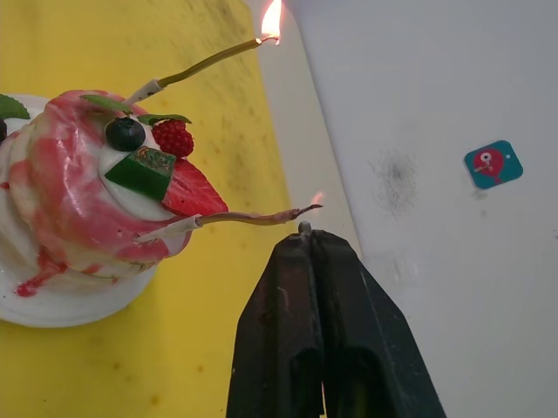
pixel (47, 97)-pixel (278, 144) closer to camera	Pixel (47, 97)
estimated 3D distance, pixel (540, 159) to pixel (484, 180)	81 mm
distance to pixel (540, 159) minus distance to pixel (62, 244)	374 mm
